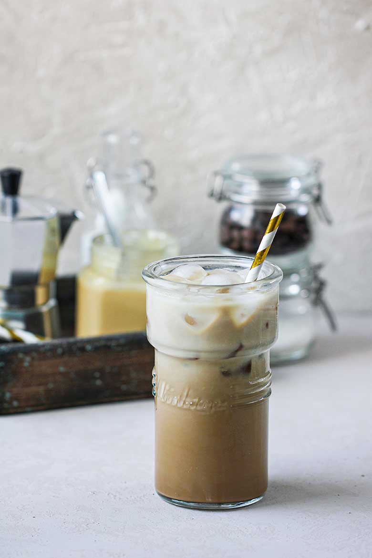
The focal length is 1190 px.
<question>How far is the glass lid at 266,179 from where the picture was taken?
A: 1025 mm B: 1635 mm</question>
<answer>A</answer>
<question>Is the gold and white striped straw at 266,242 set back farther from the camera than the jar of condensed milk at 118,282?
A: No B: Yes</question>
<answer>A</answer>
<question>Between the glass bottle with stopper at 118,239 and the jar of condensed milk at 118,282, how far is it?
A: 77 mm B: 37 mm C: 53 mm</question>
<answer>B</answer>
